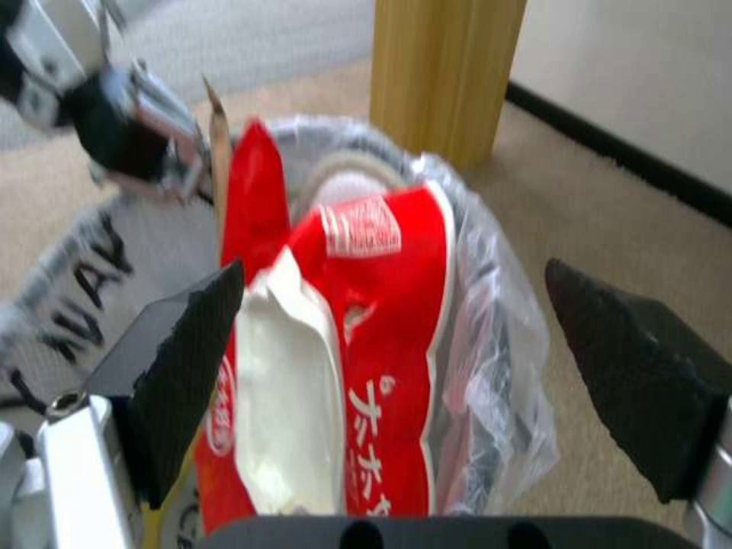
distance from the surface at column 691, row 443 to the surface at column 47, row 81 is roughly 10 in
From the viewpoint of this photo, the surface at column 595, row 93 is 37 in away.
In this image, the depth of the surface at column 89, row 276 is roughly 7 in.
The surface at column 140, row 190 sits 8 in from the camera.
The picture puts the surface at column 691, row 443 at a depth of 3 in.
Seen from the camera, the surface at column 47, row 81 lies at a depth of 7 in.
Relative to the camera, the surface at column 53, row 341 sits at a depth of 7 in.
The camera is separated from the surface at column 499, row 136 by 39 in.
